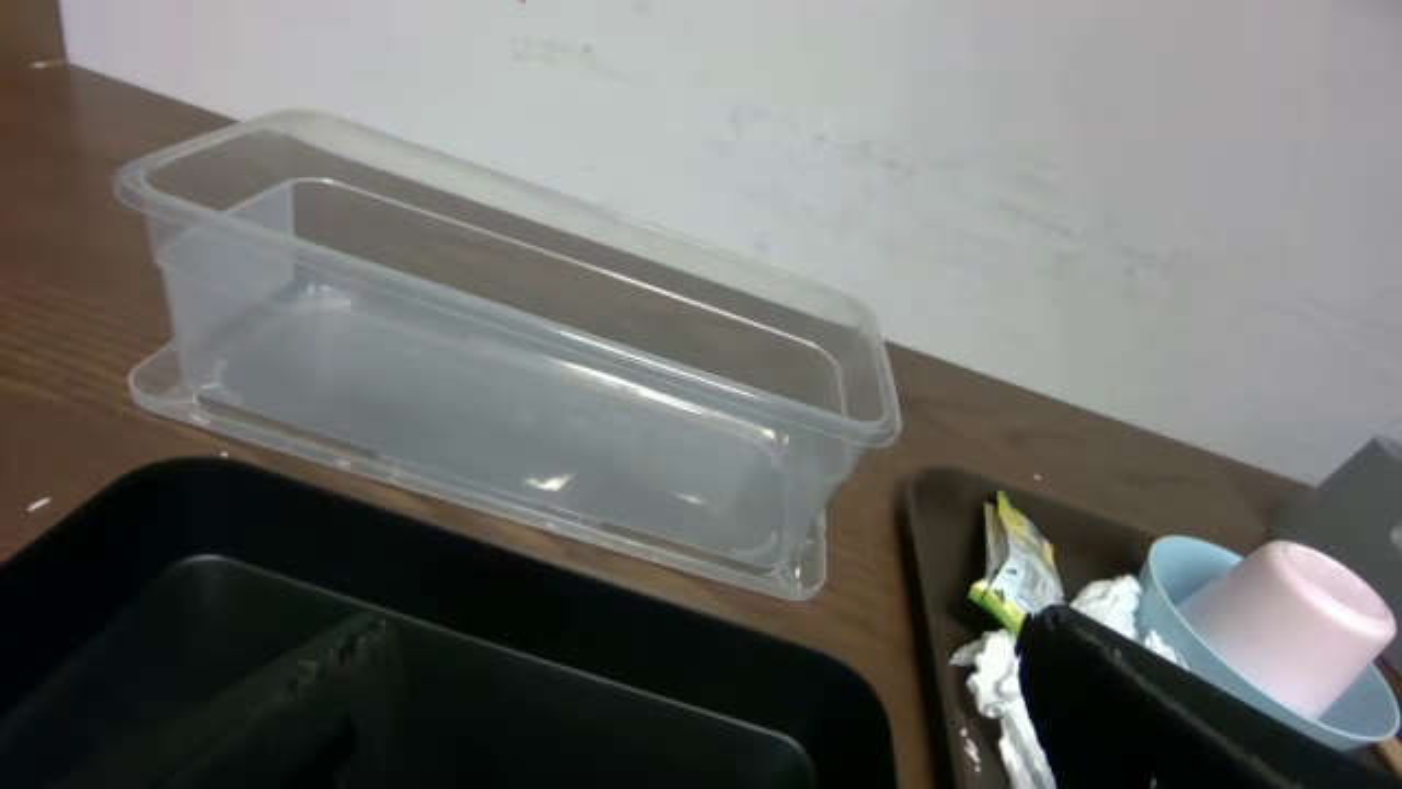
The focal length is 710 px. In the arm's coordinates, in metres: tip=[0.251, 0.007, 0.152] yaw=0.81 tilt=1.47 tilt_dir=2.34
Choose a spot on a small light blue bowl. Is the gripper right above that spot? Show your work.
Small light blue bowl: pixel (1354, 724)
Where the gripper would land: below the image
Offset right in the image ≈ 0.351 m
Offset up in the image ≈ 0.130 m
Image right, in the arm's axes = (cos(yaw), sin(yaw)) = (cos(0.81), sin(0.81)) = (0.689, 0.724)
Image up, in the arm's axes = (-sin(yaw), cos(yaw)) = (-0.724, 0.689)
Move = offset right × image right + offset up × image up = 0.351 × (0.689, 0.724) + 0.130 × (-0.724, 0.689) = (0.148, 0.344) m
New position = tip + move = (0.251, 0.007) + (0.148, 0.344) = (0.399, 0.351) m
Distance to move = √(0.148² + 0.344²) = 0.374 m
Lined up (within 0.02 m)? 0.374 ≥ 0.02, so no
